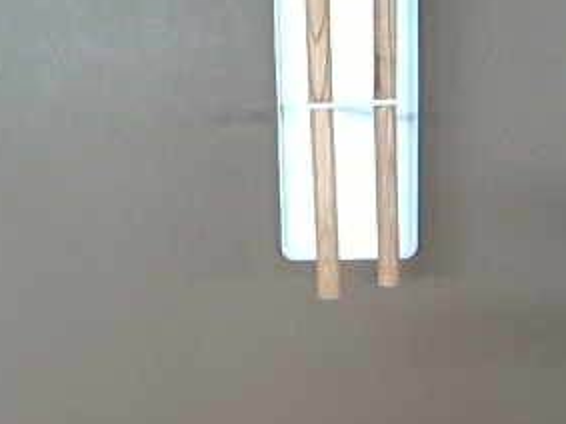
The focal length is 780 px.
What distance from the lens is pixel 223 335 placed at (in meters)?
0.637

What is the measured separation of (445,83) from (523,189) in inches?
4.02

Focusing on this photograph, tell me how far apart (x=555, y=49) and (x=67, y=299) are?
0.433 m

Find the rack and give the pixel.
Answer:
(347, 93)

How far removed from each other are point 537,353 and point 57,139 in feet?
1.384

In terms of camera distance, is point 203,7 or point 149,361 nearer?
point 203,7

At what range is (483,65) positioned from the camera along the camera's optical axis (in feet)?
1.938

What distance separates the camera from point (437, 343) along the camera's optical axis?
24.51 inches

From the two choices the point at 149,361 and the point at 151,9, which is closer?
the point at 151,9

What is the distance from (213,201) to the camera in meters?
0.623

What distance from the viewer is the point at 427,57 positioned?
1.949 ft

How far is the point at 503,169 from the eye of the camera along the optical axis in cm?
59.9

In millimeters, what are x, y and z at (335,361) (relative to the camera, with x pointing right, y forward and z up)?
(43, 632, -124)

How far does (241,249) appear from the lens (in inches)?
24.66

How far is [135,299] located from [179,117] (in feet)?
0.501

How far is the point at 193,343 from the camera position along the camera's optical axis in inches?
25.22

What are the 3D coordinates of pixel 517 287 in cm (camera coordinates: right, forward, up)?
(18.7, 61.0, -6.0)
